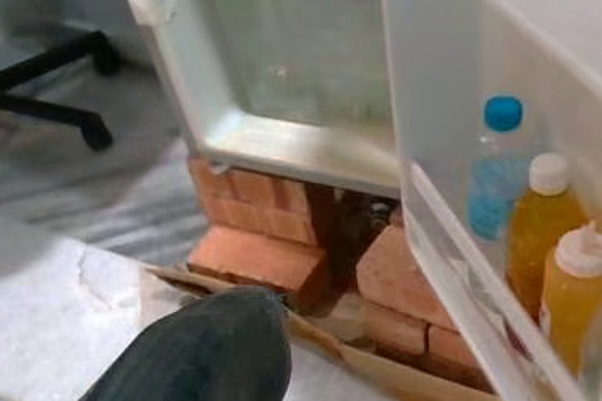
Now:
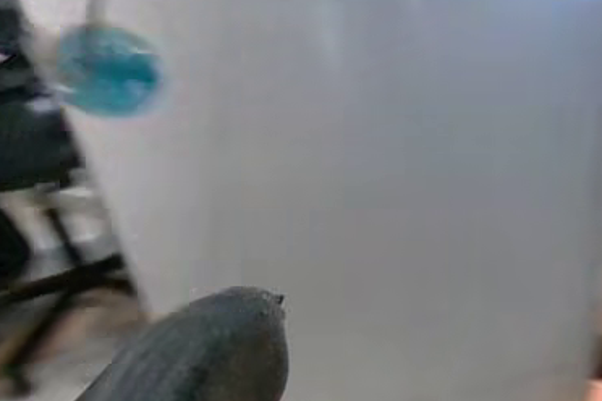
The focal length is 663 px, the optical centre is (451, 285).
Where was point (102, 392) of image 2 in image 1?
on the gripper
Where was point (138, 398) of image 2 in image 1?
on the gripper
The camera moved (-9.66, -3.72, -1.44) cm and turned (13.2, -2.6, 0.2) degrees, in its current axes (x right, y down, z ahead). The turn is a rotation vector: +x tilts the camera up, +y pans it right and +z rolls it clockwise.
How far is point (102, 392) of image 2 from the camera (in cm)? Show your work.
In image 1: it moves with the camera, so can't triangulate
Depth: about 6.8 cm
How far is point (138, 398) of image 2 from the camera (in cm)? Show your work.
In image 1: it moves with the camera, so can't triangulate
Depth: about 6.6 cm
